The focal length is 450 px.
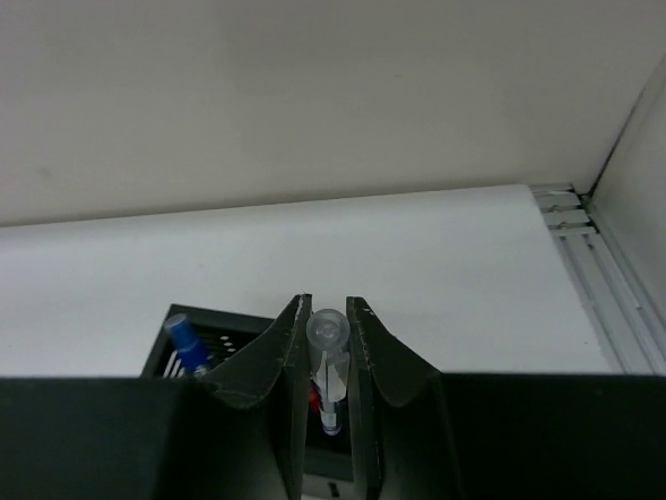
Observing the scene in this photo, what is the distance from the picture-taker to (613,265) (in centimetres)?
53.9

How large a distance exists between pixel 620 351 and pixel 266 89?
467mm

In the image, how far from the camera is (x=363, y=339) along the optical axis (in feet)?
0.336

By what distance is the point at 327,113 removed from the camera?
1.624 ft

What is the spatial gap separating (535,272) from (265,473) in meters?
0.517

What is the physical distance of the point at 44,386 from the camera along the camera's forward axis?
3.4 centimetres

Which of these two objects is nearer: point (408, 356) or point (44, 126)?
point (408, 356)

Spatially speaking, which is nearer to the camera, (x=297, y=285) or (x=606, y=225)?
(x=297, y=285)

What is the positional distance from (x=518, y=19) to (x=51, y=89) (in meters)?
0.470

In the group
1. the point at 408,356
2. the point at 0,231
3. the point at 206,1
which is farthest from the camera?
the point at 0,231

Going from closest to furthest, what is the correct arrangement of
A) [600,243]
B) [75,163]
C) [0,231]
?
[75,163] → [600,243] → [0,231]

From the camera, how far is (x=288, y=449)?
0.084 m

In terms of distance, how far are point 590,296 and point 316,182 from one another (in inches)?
14.03

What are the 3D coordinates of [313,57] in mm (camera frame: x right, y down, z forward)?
(-19, -192, 439)

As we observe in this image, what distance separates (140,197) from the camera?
577 millimetres

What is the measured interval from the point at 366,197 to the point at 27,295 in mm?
439

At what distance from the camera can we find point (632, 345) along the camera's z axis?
0.479 m

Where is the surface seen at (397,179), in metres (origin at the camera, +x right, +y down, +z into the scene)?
(0.085, -0.093, 0.586)

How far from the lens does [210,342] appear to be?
0.371 metres

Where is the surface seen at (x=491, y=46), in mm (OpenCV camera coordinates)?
(159, -204, 444)

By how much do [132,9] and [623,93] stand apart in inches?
20.58

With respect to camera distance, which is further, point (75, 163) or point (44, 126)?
point (75, 163)

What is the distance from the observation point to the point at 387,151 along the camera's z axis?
547mm
